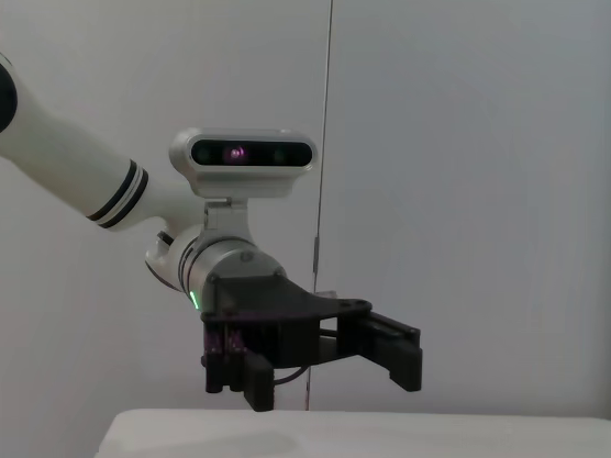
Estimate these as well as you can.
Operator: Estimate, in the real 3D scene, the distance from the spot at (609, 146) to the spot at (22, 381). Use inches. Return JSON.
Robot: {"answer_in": 27.7}
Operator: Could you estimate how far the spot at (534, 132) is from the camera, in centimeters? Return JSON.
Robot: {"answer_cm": 75.1}
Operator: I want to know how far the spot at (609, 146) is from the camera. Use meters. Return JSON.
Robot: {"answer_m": 0.755}
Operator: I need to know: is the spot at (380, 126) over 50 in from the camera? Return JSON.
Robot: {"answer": false}
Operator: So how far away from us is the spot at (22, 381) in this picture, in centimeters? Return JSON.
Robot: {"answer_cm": 73.9}
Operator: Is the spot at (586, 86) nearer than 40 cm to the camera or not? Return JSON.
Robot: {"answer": false}
